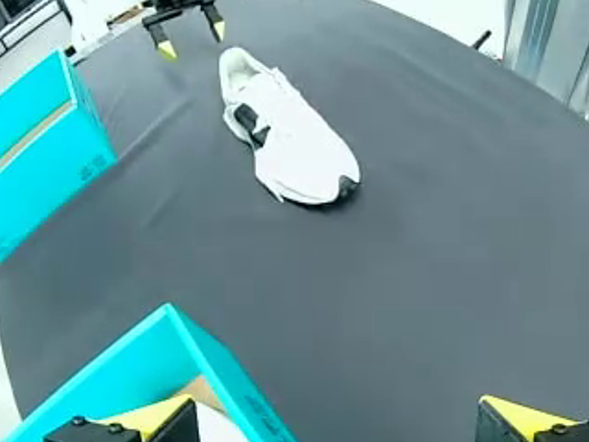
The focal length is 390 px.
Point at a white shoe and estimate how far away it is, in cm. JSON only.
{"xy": [302, 164], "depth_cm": 45.5}
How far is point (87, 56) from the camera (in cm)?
82.1
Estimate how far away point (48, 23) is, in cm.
197.9
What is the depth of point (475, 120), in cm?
54.9
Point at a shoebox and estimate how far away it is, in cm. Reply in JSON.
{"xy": [37, 146], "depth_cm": 44.3}
